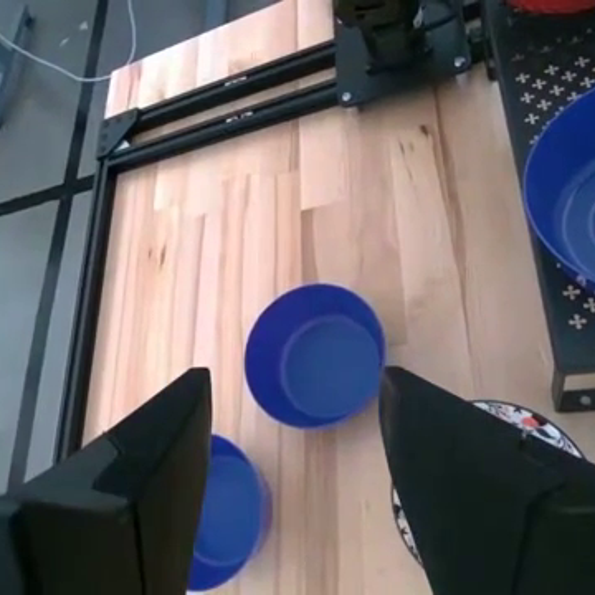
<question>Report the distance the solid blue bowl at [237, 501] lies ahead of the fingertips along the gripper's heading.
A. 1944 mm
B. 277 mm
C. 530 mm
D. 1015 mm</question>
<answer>B</answer>
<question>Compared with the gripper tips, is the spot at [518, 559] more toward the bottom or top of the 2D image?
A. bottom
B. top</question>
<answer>A</answer>
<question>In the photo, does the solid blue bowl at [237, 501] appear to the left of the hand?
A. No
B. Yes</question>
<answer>B</answer>
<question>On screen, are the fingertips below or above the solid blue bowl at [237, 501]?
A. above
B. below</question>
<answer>A</answer>
